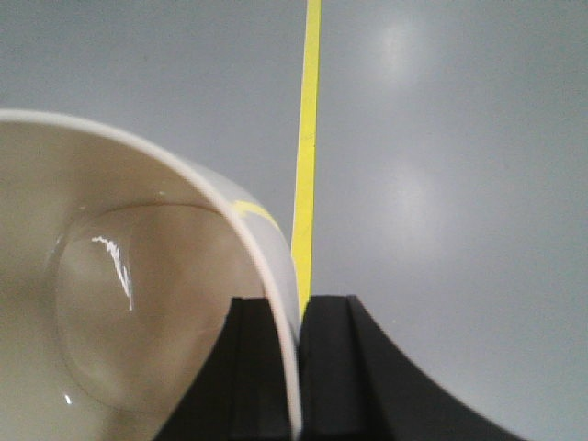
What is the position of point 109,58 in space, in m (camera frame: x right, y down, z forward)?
(-0.726, -0.583, 1.811)

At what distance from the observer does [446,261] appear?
1.204 metres

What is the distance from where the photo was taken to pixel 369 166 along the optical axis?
4.659 ft

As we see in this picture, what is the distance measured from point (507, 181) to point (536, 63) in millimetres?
639

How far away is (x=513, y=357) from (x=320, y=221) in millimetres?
578

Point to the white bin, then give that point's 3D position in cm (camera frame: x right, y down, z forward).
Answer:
[102,304], at (-8.0, 4.2, 19.2)

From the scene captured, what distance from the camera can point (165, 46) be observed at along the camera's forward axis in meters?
1.852

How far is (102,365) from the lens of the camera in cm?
18.8

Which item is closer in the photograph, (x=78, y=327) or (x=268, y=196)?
(x=78, y=327)

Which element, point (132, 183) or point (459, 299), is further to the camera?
point (459, 299)

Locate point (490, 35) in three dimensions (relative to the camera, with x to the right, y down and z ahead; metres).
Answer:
(0.789, -0.684, 1.839)

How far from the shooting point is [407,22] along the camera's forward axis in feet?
6.266

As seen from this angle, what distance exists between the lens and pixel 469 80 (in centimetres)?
166.6

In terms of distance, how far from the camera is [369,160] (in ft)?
4.712

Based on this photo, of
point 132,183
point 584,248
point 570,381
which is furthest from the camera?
point 584,248

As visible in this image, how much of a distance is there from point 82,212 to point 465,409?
153mm

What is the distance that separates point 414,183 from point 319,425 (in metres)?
1.348

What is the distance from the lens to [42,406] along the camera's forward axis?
17.3cm
